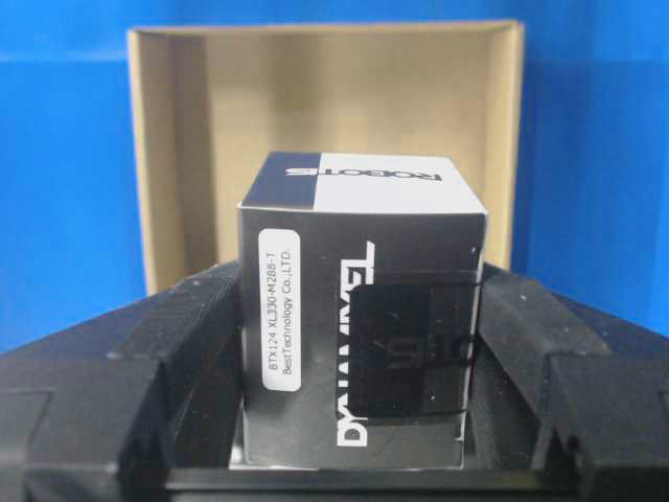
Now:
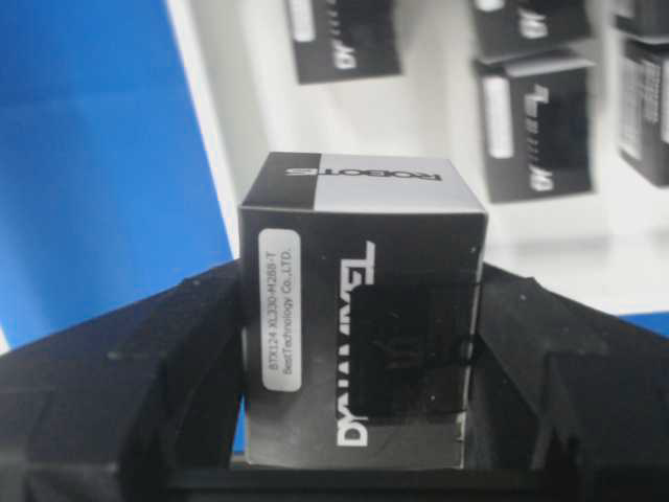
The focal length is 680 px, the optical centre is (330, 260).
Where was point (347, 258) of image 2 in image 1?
moved
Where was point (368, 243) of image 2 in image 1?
moved
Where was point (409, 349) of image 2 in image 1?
moved
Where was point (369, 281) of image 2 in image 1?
moved
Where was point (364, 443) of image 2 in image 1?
moved
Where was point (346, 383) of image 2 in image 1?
moved
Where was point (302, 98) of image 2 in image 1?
hidden
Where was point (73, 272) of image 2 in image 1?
out of view
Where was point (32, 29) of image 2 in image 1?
hidden
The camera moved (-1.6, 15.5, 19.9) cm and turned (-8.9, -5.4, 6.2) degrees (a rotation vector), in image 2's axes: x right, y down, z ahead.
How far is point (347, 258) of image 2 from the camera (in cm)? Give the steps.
In image 1: it moved, so can't triangulate
Depth ≈ 12.2 cm
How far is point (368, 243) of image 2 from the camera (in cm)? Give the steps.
In image 1: it moved, so can't triangulate
Depth ≈ 12.1 cm
